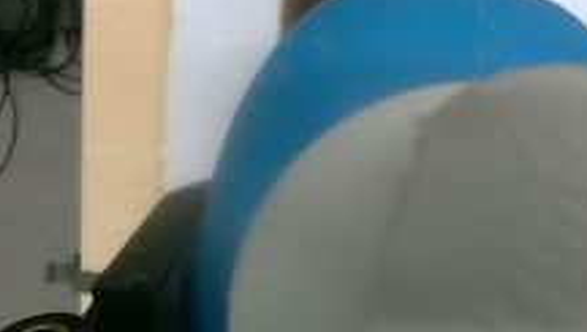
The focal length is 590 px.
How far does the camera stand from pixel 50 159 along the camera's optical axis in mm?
1278

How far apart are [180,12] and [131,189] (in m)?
0.169

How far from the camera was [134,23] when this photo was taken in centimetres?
56.5

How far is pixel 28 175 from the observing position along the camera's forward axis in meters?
1.284

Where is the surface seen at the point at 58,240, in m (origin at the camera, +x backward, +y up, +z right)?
(-1.275, -0.159, -0.494)

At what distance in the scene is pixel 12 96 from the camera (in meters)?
1.286

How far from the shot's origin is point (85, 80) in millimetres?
572

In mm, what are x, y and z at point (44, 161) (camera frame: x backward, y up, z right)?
(-1279, 8, -522)

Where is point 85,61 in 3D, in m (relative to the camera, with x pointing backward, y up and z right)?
(-0.572, 0.098, -0.195)

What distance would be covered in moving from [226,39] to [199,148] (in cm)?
10.1

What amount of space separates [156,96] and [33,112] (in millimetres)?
833

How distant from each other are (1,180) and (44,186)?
9.6 centimetres

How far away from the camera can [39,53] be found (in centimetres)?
125.6

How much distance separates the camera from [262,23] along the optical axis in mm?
535

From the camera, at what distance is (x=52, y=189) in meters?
1.278

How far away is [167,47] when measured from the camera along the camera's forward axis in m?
0.558
